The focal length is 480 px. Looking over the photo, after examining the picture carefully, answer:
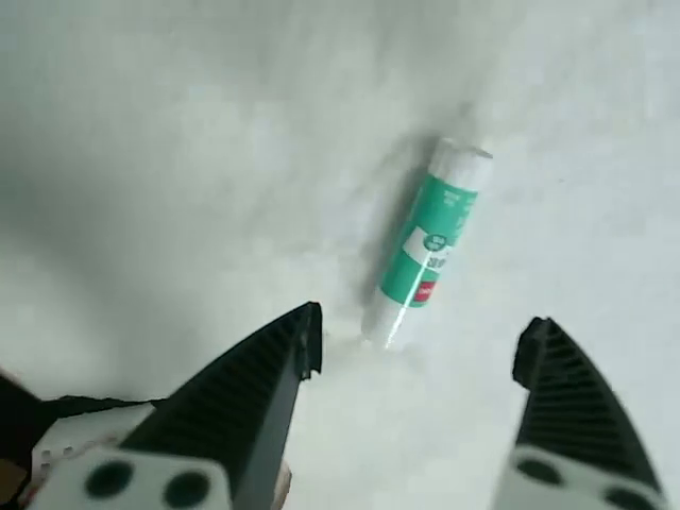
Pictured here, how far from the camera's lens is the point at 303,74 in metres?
0.164

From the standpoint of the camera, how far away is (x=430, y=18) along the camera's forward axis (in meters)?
0.157

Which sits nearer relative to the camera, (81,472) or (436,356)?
(81,472)

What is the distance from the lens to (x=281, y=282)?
0.638ft

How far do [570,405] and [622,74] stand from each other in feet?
0.407

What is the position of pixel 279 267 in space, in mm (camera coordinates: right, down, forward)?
(-28, 5, 192)

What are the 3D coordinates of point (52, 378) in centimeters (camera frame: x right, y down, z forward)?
(-13.3, 5.5, 21.4)

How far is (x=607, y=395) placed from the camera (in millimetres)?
95

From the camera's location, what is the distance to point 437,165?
16.6cm

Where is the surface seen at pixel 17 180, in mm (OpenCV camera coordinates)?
(-125, -28, 180)

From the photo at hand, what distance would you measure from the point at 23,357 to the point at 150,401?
57 millimetres

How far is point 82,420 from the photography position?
0.676 ft

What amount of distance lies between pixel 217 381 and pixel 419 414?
0.457 feet

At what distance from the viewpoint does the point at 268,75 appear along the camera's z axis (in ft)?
0.540

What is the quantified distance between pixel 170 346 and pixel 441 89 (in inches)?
5.95

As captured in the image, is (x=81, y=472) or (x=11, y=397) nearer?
(x=81, y=472)

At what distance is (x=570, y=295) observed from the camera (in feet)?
0.635

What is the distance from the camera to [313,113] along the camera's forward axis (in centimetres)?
16.9

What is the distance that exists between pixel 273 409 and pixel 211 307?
11.1 cm

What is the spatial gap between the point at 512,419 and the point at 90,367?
18.9 cm

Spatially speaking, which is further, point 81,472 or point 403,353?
point 403,353
